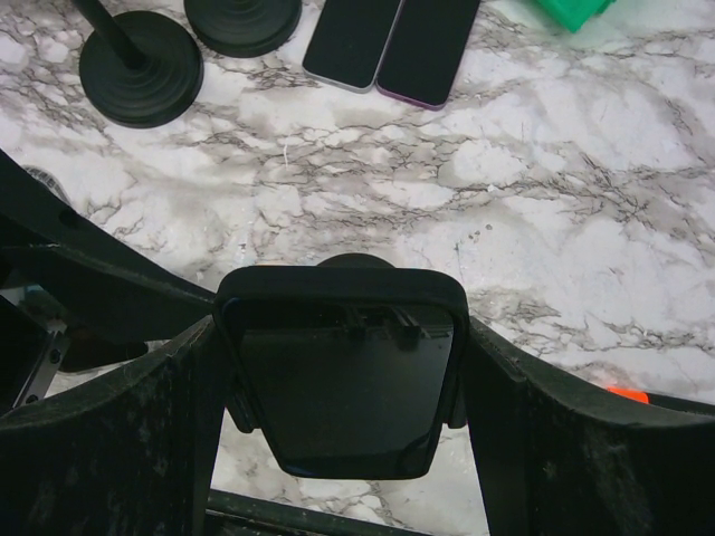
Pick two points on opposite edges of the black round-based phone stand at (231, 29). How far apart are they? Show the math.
Real size ≈ 9.4 cm
Endpoints: (193, 29), (294, 29)
Size in the image = 294 − 193 = 101 px
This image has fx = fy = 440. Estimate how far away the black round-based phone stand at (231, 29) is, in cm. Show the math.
Distance from the camera = focal length × real size ÷ size in the image = 440 × 9.4 ÷ 101 = 41.0 cm
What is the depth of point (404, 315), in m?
0.121
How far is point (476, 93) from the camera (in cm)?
41.8
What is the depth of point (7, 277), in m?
0.154
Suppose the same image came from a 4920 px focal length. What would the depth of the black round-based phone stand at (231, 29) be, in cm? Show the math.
Distance from the camera = focal length × real size ÷ size in the image = 4920 × 9.4 ÷ 101 = 457.9 cm
